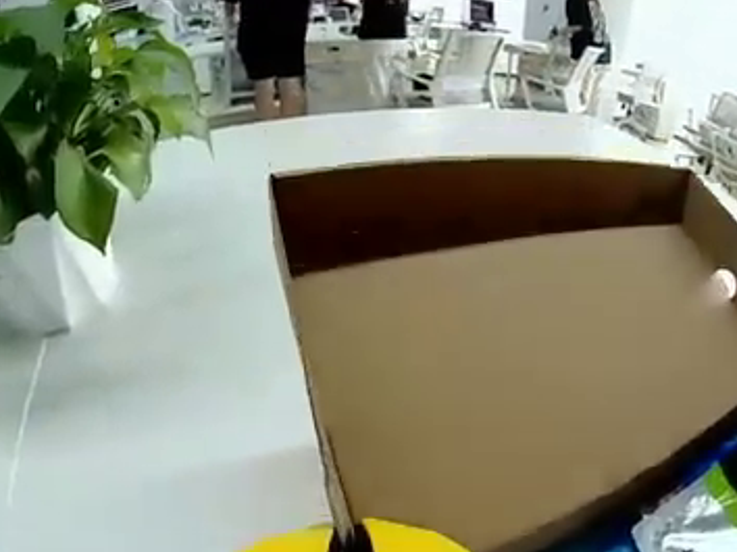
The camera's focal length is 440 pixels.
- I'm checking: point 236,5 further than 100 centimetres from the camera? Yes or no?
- Yes.
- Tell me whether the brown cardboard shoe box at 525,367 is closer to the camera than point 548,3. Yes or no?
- Yes.
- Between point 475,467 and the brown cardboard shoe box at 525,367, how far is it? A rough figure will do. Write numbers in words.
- Five centimetres.
